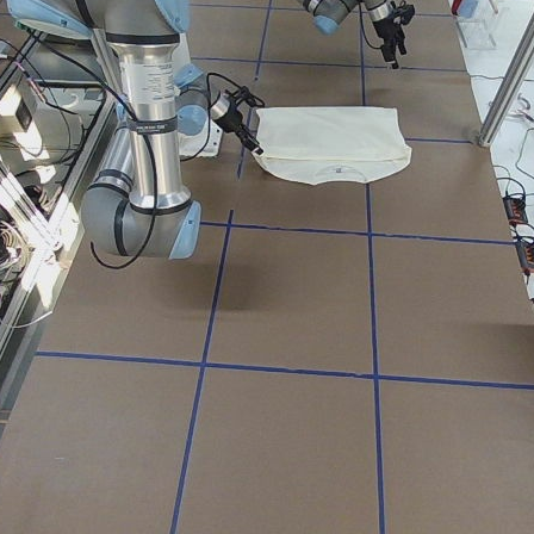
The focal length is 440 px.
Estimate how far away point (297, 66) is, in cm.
169.3
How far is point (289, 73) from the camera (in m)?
1.67
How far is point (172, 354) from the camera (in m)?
1.03
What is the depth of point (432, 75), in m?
1.66
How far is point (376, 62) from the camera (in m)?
1.71
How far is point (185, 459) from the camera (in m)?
0.91
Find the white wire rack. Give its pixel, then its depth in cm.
(477, 30), 200.9 cm
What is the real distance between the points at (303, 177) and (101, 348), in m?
0.73
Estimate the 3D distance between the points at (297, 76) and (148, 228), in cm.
105.5
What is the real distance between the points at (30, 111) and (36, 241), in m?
0.94
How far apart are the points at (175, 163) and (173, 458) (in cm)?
60.0
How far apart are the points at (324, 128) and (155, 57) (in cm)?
84.7
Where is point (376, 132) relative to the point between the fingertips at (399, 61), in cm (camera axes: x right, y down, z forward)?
-10.7, 28.1, -11.2
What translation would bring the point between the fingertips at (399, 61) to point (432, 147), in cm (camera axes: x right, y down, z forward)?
7.5, 33.0, -12.0
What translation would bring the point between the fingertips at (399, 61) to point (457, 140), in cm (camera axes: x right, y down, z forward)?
16.3, 30.4, -10.6
